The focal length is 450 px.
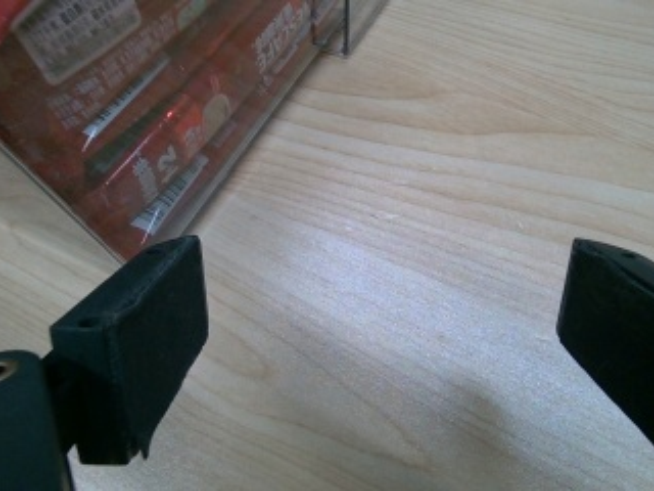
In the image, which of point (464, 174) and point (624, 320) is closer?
point (624, 320)

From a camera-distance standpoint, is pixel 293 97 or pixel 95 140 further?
pixel 293 97

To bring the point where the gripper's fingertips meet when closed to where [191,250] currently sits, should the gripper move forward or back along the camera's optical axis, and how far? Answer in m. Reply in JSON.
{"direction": "back", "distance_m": 0.023}

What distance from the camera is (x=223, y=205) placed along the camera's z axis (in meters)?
0.154

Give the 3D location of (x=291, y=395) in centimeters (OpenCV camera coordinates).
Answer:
(-1.0, 4.1, 12.0)

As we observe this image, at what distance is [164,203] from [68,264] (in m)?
0.041

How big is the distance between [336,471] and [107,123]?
0.326 ft

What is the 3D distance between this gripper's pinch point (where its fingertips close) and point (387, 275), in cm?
2.7

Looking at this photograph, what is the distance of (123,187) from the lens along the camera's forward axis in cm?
11.5

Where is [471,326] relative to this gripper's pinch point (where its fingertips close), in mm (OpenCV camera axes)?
(29, 17, 17)

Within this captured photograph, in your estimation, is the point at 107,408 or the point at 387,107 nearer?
the point at 107,408

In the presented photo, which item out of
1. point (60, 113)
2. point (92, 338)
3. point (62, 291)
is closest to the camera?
point (92, 338)

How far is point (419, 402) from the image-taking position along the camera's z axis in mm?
118

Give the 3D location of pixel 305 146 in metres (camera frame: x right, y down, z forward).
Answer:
(-0.008, -0.037, 0.167)

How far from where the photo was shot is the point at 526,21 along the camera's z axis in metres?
0.203

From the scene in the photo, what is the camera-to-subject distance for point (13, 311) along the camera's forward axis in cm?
13.8

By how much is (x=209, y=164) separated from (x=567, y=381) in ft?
0.412

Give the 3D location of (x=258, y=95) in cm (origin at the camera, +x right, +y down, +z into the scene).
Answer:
(-2.3, -5.2, 15.4)

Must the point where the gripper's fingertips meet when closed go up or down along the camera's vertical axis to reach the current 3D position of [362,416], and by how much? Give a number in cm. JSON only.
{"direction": "down", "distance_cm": 3.9}

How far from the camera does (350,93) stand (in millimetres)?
181

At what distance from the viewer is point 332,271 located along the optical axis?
14.0 centimetres

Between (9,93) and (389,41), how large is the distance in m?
0.158

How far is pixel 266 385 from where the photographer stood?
0.122 metres

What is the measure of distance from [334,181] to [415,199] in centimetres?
2.9

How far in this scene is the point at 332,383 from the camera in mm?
122

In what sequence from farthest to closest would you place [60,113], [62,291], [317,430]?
[62,291]
[317,430]
[60,113]

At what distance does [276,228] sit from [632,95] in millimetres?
156
